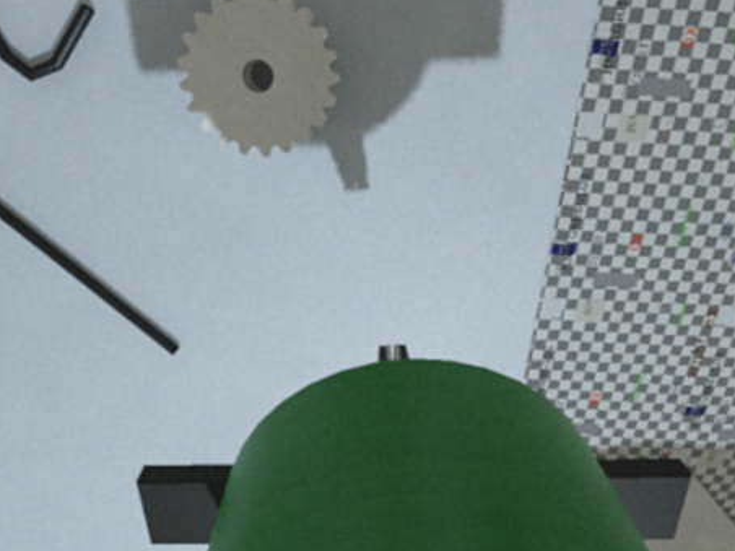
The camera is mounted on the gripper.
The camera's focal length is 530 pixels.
How far away does the gear seen at (231, 78) sit from the point where this was shot? Reply in plain English. The camera is separated from the gear seen at (231, 78) by 18.8 cm.
How far away does point (457, 119) sit from the point where this was shot? Reply in plain English. The camera is separated from point (457, 119) by 21.2 cm.
How far away does point (425, 353) sit from the point where this was shot? Reply in plain English. The camera is separated from point (425, 353) by 25.3 cm.
